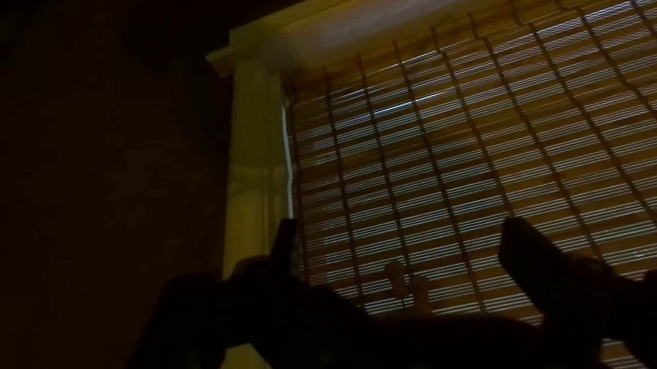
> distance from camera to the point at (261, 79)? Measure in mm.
About 522 millimeters from the camera.
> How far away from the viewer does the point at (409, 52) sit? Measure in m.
About 0.540 meters.
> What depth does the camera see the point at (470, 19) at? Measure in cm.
The depth is 52.0 centimeters.
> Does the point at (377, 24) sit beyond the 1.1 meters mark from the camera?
no
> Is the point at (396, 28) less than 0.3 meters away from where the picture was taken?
no
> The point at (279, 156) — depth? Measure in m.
The point at (279, 156) sits about 0.475 meters away.
